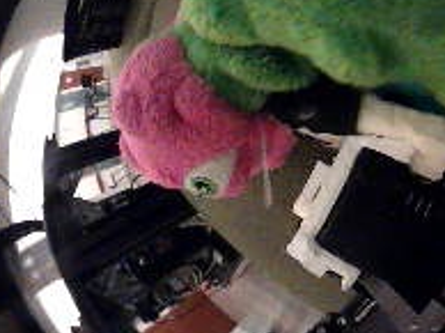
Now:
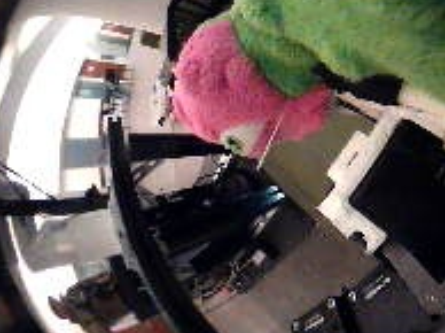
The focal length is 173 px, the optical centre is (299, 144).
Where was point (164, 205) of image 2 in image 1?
[111, 213]
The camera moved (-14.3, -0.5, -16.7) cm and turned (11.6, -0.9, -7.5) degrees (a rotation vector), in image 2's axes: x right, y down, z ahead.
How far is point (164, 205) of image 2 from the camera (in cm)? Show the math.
Match in image 1: (111, 213)
Lens distortion: too large to triangulate
Depth by eye ≈ 44.9 cm
